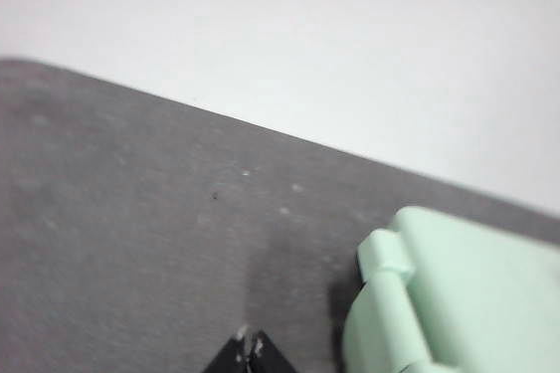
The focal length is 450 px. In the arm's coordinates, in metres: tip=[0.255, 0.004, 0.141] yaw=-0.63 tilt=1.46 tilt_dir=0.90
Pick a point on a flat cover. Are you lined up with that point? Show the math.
Flat cover: pixel (480, 339)
Going straight down, the gripper lands: below the picture
Offset right in the picture ≈ 0.126 m
Offset up in the picture ≈ 0.070 m
Picture right, in the arm's axes = (cos(yaw), sin(yaw)) = (cos(-0.63), sin(-0.63)) = (0.808, -0.589)
Picture up, in the arm's axes = (-sin(yaw), cos(yaw)) = (0.589, 0.808)
Move = offset right * picture right + offset up * picture up = 0.126 * (0.808, -0.589) + 0.070 * (0.589, 0.808) = (0.143, -0.018) m
Target = tip + move = (0.255, 0.004) + (0.143, -0.018) = (0.398, -0.014) m
Distance to move = sqrt(0.143^2 + (-0.018)^2) = 0.144 m
Lined up (within 0.02 m)? 0.144 >= 0.02, so no
